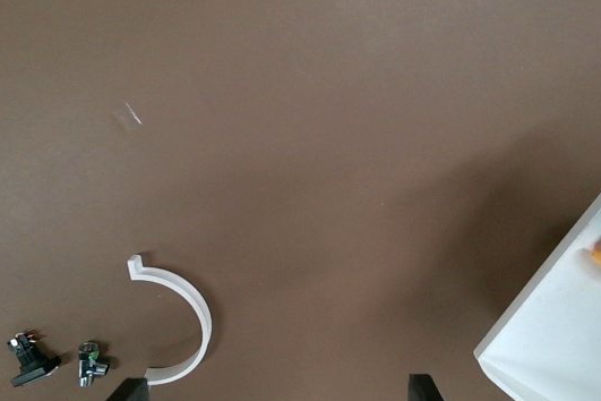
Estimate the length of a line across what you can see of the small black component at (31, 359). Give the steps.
Physical size: about 6.4 cm
Edges: (21, 333), (39, 379)
Size in pixels = sqrt((39 - 21)^2 + (379 - 333)^2) = 49 px
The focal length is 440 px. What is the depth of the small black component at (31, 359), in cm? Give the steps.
Depth = focal length * physical size / size in pixels = 440 * 6.4 / 49 = 57.5 cm
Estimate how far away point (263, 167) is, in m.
0.515
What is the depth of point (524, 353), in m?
0.350
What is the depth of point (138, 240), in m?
0.539
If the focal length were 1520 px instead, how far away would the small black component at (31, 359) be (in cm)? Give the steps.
Depth = focal length * physical size / size in pixels = 1520 * 6.4 / 49 = 198.5 cm
